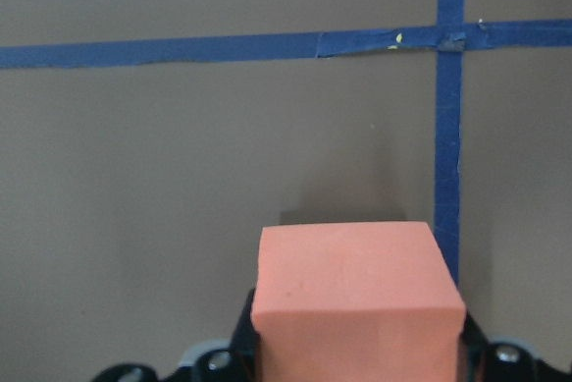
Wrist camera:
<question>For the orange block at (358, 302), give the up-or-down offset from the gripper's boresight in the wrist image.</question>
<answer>Up: 0.019m</answer>
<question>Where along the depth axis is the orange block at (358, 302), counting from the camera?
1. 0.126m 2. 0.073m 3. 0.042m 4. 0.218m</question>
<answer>1</answer>
